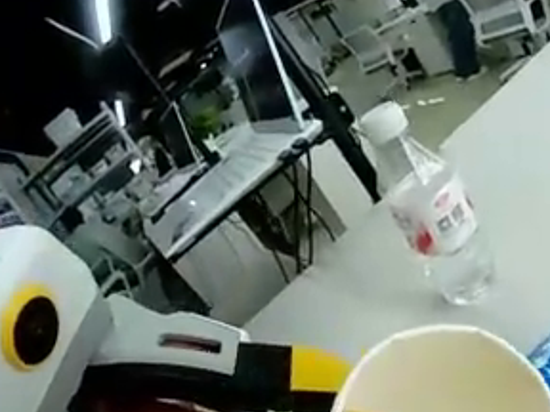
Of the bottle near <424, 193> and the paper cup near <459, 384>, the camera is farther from the bottle.
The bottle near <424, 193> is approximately 55 mm in width.
